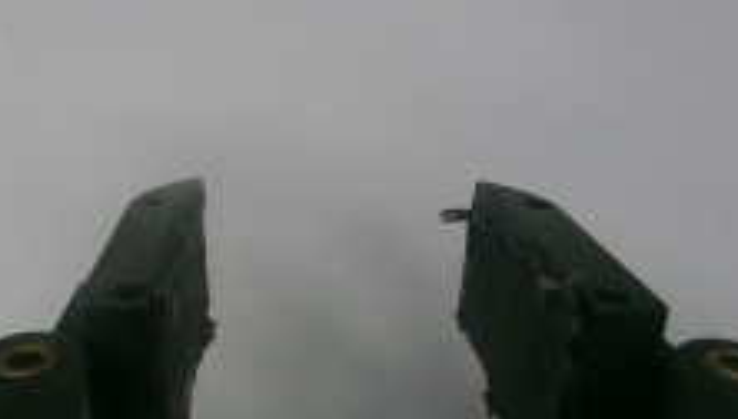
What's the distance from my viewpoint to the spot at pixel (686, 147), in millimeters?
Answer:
About 189 millimeters from the camera.
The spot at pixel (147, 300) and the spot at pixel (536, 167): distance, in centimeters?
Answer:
approx 13.1 centimeters
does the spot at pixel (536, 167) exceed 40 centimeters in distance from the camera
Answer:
nope
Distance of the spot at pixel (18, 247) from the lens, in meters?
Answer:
That's 0.171 meters.
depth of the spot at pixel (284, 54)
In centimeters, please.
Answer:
It's about 20.3 centimeters away.
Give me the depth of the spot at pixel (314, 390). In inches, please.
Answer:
I'd estimate 6.1 inches.
